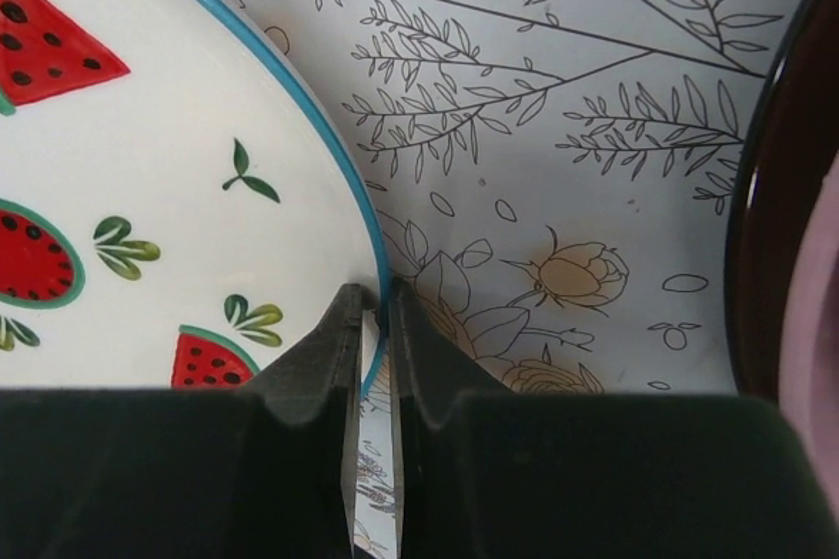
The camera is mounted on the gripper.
From the end effector fingertips to the cream plate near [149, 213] it is seven centimetres.
